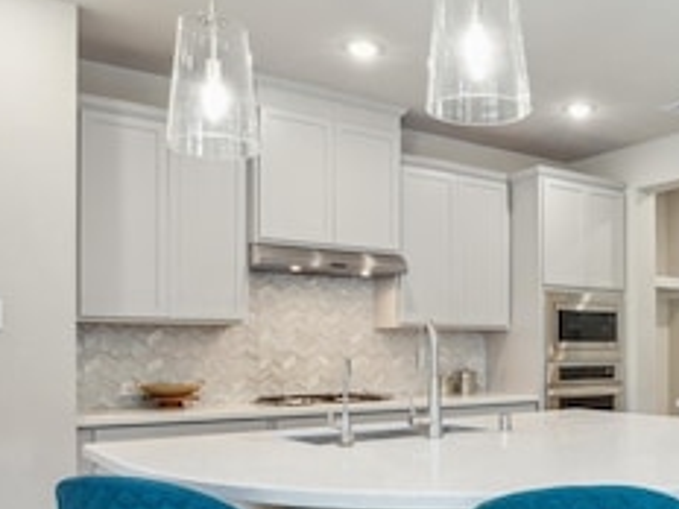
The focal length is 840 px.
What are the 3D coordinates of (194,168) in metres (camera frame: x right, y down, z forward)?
(-0.65, -0.40, 4.54)

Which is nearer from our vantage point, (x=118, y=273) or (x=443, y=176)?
(x=118, y=273)

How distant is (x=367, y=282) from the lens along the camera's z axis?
5329 mm

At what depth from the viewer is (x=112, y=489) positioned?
5.55ft

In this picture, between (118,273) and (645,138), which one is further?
(645,138)

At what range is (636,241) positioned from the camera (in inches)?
222

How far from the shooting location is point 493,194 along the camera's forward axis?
552cm

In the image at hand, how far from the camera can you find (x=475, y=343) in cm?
570

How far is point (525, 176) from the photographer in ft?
18.0

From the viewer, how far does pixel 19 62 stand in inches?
157

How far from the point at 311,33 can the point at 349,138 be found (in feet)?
3.02

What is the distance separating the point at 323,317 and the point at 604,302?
6.23 feet

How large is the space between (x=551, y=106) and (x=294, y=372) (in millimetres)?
2191

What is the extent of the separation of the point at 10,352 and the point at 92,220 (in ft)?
2.54

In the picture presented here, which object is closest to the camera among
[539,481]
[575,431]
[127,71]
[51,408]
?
[539,481]

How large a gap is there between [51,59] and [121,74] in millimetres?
840

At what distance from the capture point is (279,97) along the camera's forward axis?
4.78 metres

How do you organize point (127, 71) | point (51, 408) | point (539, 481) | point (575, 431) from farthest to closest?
point (127, 71), point (51, 408), point (575, 431), point (539, 481)

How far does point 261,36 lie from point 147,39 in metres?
0.54

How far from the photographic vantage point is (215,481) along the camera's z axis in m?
1.84

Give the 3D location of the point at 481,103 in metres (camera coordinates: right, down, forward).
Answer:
(0.37, -0.38, 2.16)

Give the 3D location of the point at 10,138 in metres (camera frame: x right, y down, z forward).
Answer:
(-1.26, -0.44, 3.93)
